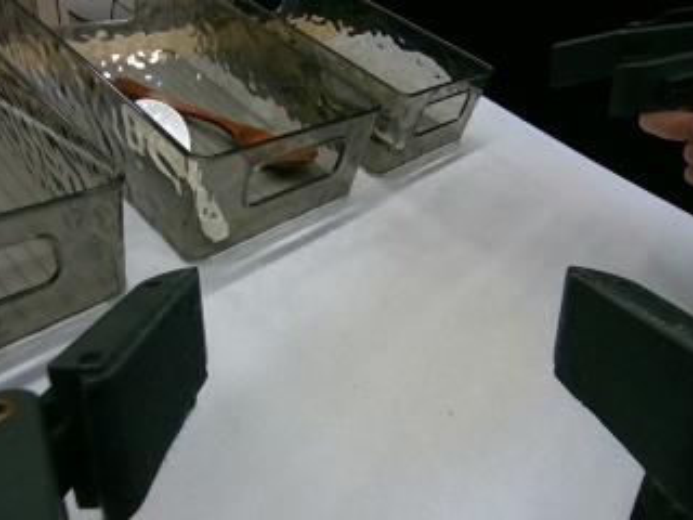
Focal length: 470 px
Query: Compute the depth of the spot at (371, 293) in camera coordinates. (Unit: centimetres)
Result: 30.5cm
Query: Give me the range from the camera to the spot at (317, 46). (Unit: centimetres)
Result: 38.1cm
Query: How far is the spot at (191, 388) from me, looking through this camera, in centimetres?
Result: 9.4cm
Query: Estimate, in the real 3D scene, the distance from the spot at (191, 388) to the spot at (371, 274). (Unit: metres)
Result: 0.228m
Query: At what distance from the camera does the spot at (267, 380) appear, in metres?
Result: 0.241m
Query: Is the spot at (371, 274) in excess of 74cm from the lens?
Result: No
